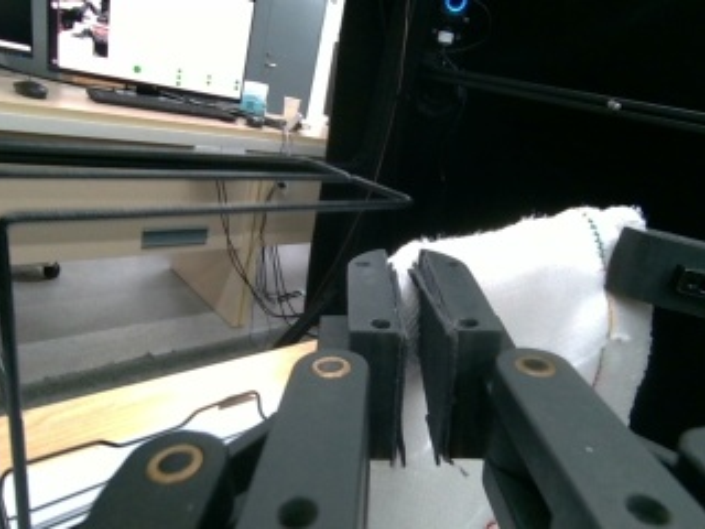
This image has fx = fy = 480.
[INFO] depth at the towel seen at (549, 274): 16 centimetres
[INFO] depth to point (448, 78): 135 centimetres
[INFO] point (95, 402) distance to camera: 47 centimetres
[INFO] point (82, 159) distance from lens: 94 centimetres
